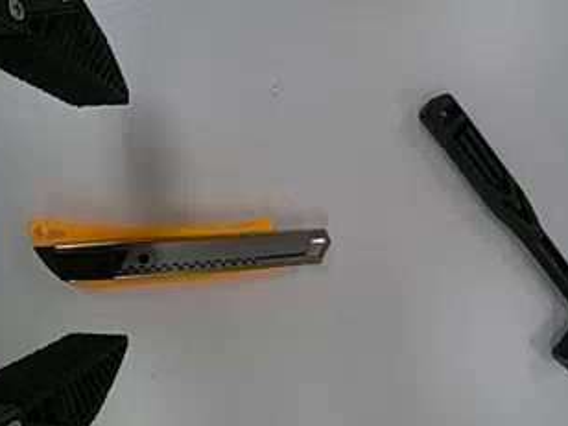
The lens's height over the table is 227 mm.
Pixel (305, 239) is 15 mm above the table.
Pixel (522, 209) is 16 mm above the table.
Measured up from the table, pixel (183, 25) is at 0 mm.
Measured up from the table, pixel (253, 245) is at 16 mm.
